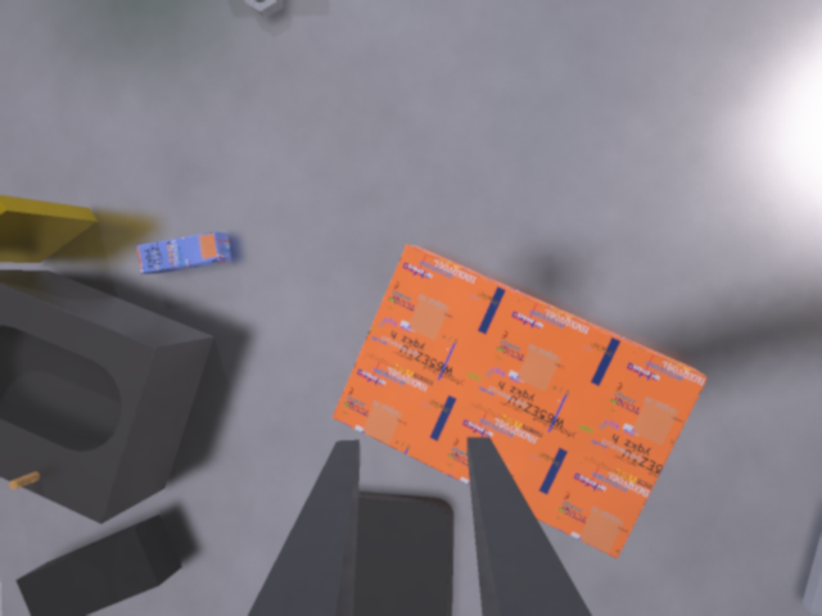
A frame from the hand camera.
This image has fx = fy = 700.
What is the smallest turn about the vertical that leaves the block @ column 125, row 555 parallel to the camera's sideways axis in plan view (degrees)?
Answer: 25
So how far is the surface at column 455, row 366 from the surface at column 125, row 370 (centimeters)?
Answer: 17
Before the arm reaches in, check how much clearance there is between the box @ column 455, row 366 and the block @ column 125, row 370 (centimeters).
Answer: 9
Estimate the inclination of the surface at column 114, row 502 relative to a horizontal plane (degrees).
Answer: 89
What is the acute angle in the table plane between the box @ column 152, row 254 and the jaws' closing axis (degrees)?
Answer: 7
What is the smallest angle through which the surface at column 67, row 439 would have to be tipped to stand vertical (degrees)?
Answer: 1
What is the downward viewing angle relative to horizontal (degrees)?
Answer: 79
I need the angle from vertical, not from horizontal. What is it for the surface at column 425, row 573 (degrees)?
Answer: 90
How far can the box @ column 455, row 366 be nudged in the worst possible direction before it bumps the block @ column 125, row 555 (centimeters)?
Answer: 14
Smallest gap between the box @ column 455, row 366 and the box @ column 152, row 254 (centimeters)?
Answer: 10
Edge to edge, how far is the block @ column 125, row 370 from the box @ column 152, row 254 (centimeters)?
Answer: 2
